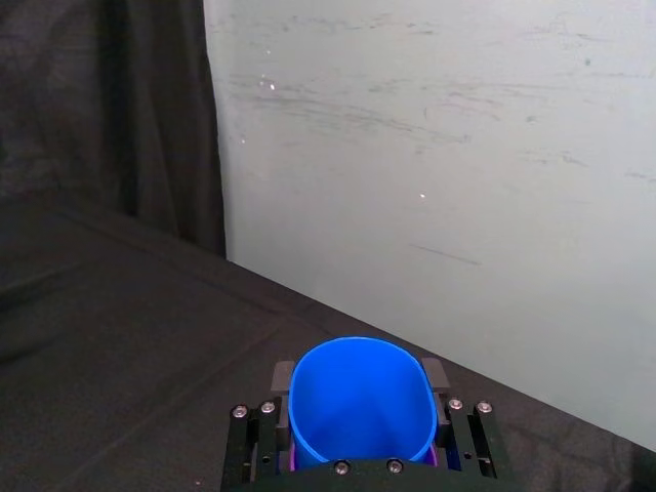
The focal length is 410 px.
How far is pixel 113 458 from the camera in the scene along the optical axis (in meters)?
0.268

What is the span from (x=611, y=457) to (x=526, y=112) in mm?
405

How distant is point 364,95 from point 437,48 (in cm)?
13.1

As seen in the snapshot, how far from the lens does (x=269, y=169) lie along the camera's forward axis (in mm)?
814

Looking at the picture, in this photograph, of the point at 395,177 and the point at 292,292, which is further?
the point at 395,177

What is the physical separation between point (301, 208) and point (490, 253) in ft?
1.198

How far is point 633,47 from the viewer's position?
43.8 cm

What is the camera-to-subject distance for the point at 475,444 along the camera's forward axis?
14.7 cm

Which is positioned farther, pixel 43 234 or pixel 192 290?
pixel 43 234

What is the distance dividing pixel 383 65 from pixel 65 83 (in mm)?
538

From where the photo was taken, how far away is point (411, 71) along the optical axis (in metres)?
0.584

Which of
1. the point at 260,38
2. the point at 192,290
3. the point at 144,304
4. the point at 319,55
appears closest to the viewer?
the point at 144,304

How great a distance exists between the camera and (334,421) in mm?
189

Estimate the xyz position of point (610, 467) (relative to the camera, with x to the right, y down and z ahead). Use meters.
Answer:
(0.192, 0.148, 0.276)

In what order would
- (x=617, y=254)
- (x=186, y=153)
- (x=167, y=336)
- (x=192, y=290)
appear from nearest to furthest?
(x=167, y=336), (x=192, y=290), (x=617, y=254), (x=186, y=153)

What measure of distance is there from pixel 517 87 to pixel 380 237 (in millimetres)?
313

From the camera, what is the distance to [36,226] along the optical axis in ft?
1.939

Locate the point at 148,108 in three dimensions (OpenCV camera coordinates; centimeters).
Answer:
(-35.1, -27.6, 76.6)

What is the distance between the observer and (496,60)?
1.695 ft

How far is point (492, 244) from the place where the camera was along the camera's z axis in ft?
1.979

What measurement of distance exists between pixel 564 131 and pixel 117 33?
732 millimetres

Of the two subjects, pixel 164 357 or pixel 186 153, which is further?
pixel 186 153

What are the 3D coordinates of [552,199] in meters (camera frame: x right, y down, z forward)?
(0.295, -0.071, 0.534)
